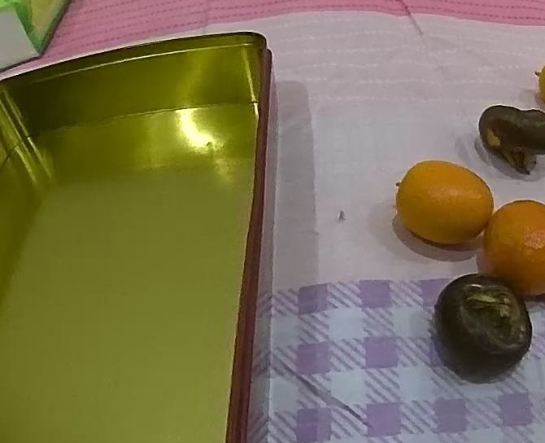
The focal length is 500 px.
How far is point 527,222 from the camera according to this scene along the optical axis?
0.176m

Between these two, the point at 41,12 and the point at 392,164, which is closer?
the point at 392,164

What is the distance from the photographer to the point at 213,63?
0.880 feet

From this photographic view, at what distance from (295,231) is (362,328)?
5.7 centimetres

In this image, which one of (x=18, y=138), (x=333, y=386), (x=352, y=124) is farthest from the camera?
(x=18, y=138)

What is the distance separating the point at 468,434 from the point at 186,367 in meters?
0.109

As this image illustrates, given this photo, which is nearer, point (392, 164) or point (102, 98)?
point (392, 164)

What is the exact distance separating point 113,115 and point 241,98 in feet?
0.262

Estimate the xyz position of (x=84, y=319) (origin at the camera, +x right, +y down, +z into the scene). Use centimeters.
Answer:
(-8.2, 4.0, 20.5)

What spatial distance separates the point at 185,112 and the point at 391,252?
0.152 m

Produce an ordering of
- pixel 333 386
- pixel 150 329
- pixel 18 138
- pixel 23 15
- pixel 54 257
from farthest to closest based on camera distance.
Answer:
pixel 23 15 → pixel 18 138 → pixel 54 257 → pixel 150 329 → pixel 333 386

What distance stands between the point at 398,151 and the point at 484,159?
4.6cm

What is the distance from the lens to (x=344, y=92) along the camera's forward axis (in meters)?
0.292

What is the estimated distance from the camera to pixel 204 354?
18.8 centimetres

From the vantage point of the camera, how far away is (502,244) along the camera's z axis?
0.583 ft

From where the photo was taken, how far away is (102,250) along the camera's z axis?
230mm

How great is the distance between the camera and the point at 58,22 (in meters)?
0.435

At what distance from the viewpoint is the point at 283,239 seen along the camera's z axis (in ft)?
0.726

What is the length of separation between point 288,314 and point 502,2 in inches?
14.03

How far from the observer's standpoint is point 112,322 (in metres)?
0.202

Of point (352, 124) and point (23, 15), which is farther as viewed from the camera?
point (23, 15)

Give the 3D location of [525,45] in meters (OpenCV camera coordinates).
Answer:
(0.185, -0.140, 0.325)

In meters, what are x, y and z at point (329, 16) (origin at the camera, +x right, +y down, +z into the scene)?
(0.043, -0.159, 0.361)
